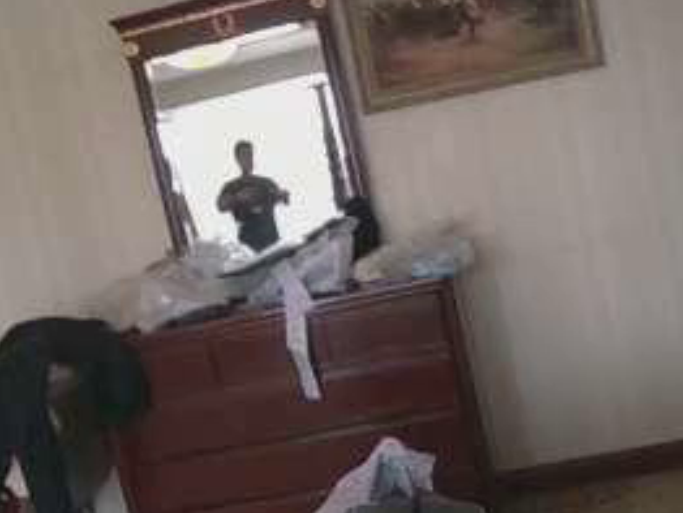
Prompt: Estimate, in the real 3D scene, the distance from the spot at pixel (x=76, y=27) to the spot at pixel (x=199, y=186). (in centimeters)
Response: 70.6cm

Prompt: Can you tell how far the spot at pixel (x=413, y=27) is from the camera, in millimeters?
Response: 3410mm

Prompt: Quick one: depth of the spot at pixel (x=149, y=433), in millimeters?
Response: 3219mm

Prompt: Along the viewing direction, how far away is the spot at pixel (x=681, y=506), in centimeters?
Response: 314.9cm

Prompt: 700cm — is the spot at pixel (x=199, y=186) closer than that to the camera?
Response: yes

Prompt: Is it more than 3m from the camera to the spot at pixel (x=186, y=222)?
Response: yes

